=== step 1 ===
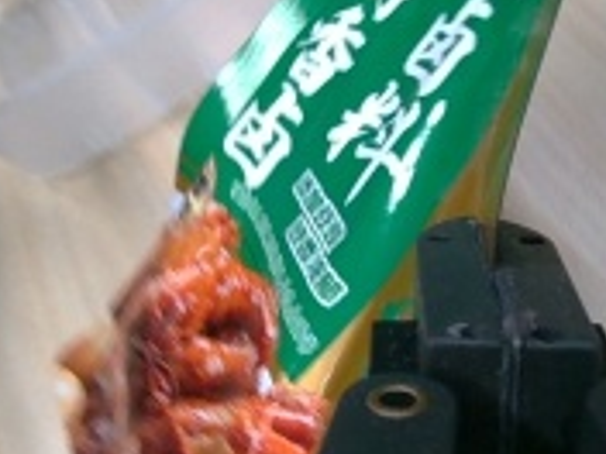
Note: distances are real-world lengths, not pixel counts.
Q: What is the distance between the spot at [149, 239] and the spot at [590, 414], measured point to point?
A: It comes to 0.228 m.
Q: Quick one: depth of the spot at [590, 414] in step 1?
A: I'd estimate 0.065 m.
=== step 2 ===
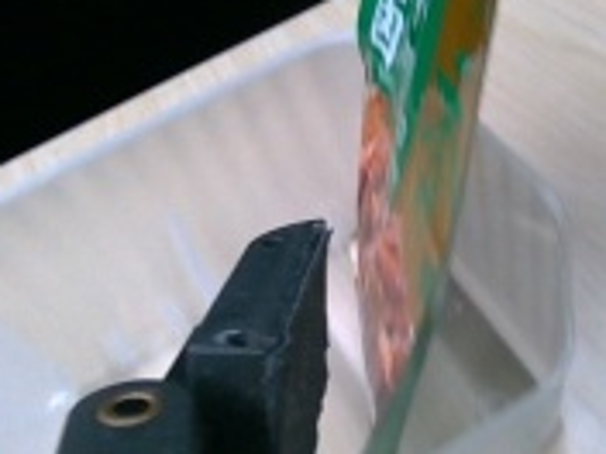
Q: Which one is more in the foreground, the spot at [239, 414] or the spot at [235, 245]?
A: The nearer one is the spot at [239, 414].
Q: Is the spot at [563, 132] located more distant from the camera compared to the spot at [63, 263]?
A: yes
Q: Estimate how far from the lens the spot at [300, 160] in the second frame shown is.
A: About 0.299 m from the camera.
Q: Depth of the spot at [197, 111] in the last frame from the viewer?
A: 0.272 m, roughly.
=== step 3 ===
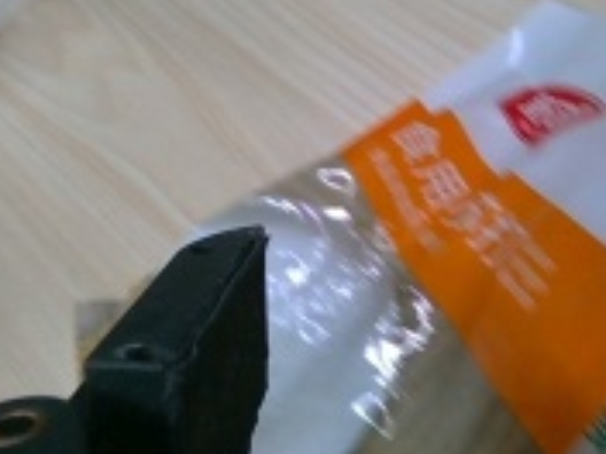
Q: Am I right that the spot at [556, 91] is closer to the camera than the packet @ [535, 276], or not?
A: no
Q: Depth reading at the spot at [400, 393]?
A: About 0.166 m from the camera.
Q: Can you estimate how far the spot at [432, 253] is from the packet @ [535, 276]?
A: roughly 0.036 m
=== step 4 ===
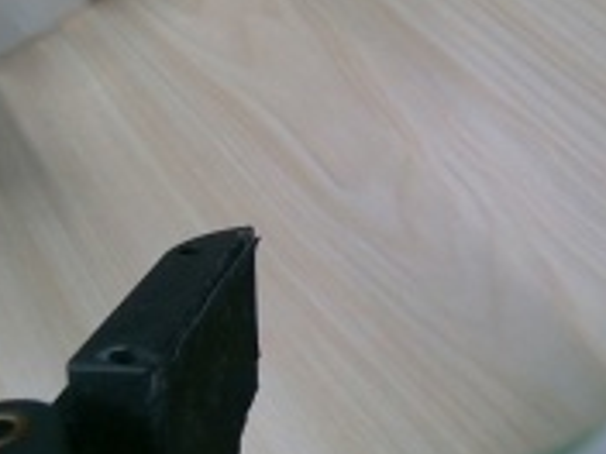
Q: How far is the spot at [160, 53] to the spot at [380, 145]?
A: Just about 0.109 m.
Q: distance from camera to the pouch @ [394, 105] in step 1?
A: About 0.150 m.
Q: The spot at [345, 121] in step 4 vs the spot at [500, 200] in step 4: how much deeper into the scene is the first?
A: Roughly 0.035 m farther from the camera.
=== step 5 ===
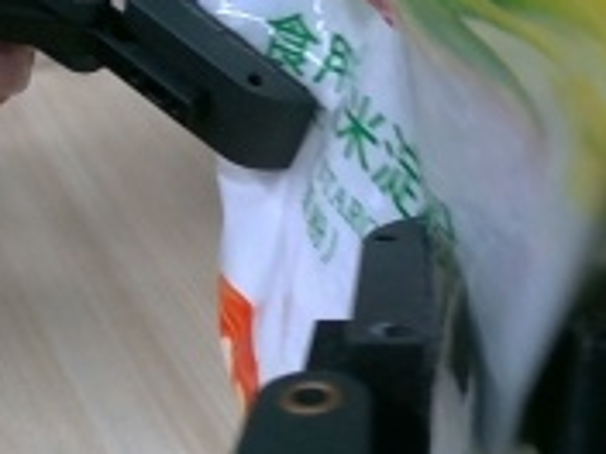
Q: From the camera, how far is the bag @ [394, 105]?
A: Maybe 0.116 m.
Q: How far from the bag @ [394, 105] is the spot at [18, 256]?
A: ~0.217 m
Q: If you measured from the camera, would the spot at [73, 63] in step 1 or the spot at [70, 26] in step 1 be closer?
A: The nearer one is the spot at [73, 63] in step 1.
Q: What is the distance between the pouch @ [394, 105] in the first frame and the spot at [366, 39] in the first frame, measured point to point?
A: It comes to 0.025 m.
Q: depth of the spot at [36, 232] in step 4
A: Somewhere near 0.282 m.
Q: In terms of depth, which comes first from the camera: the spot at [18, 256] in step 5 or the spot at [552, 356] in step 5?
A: The spot at [552, 356] in step 5 is nearer the lens.
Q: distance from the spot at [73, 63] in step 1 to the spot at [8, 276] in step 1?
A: Close to 0.086 m.
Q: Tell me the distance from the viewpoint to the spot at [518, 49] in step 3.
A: I'd say 0.250 m.
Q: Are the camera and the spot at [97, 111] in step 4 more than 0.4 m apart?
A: no
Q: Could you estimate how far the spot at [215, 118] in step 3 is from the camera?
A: The camera is 0.280 m from the spot at [215, 118] in step 3.
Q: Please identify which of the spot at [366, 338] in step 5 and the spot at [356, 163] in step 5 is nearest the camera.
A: It's the spot at [366, 338] in step 5.
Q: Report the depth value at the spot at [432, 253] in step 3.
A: About 0.189 m.
